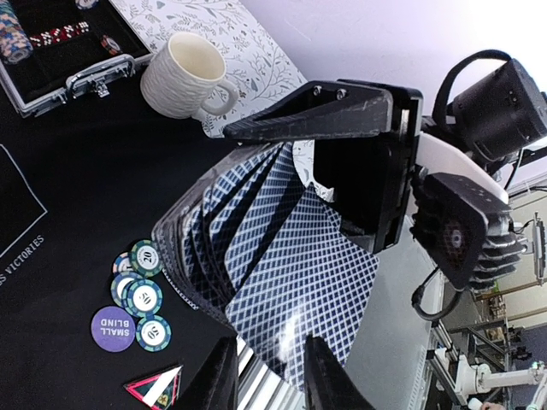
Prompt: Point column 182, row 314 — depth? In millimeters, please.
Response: 298

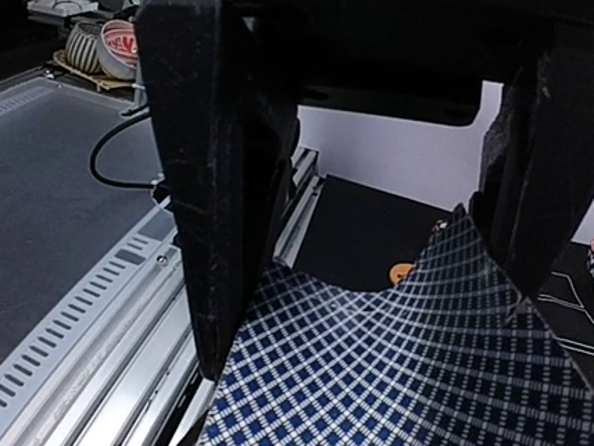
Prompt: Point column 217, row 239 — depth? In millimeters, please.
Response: 87

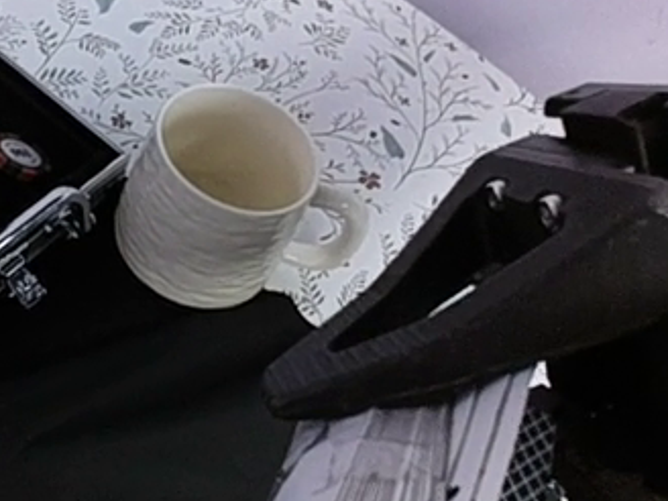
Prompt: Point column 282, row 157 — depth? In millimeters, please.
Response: 372

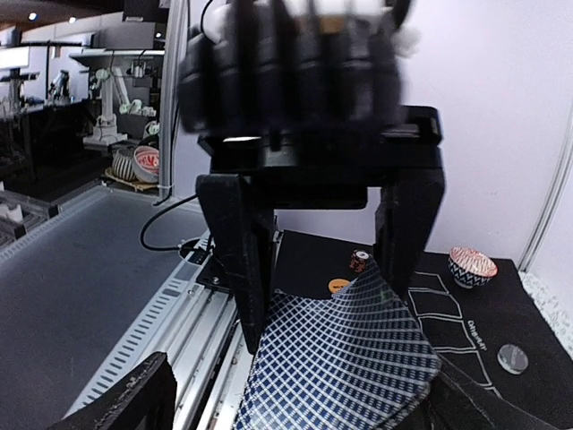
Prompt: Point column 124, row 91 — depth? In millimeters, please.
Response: 1038

